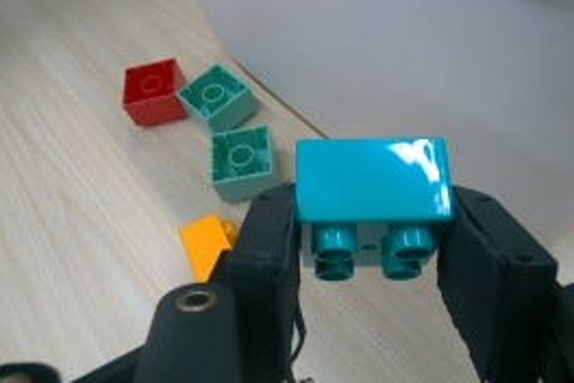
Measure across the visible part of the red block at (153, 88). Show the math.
Actual size ≈ 3.9 cm
Edges: (148, 63), (160, 123)
Size in pixels = √((160 − 148)² + (123 − 63)²) = 61 px
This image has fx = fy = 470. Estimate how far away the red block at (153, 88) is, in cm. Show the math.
Depth = focal length × actual size / size in pixels = 470 × 3.9 / 61 = 30.0 cm
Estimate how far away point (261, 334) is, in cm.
7.4
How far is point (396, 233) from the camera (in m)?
0.092
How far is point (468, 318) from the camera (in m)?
0.085
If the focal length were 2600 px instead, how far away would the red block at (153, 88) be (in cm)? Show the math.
Depth = focal length × actual size / size in pixels = 2600 × 3.9 / 61 = 166.2 cm
